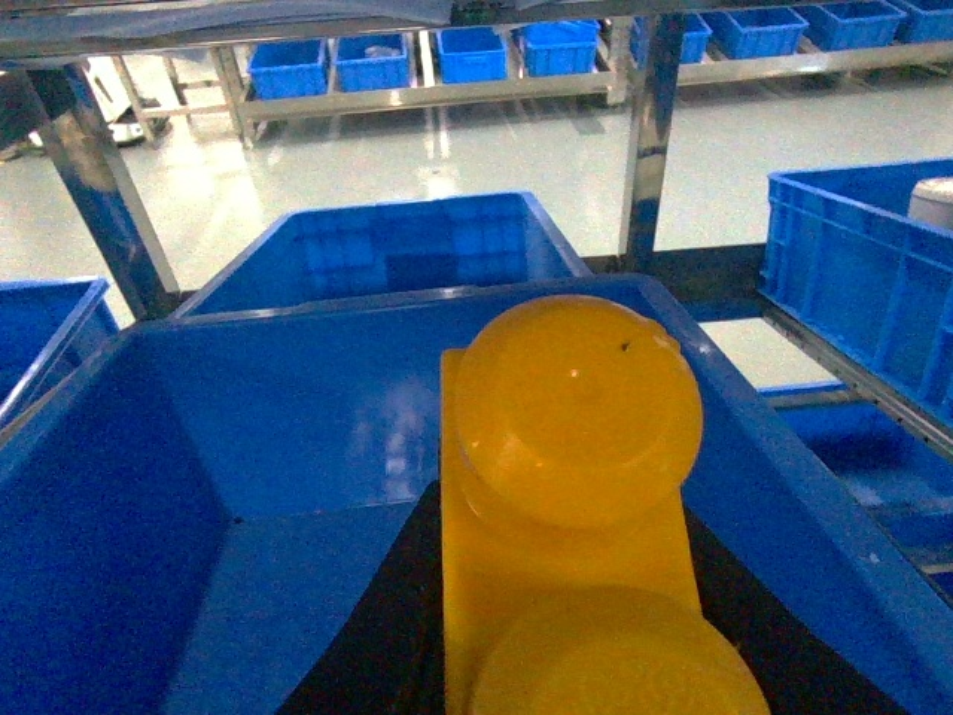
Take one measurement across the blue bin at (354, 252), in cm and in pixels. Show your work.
True span: about 33.3 cm
Endpoints: (228, 266), (558, 231)
Span in pixels = sqrt((558 - 228)^2 + (266 - 231)^2) = 332 px
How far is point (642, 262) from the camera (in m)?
0.829
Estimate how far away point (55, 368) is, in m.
0.771
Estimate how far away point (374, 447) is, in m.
0.444
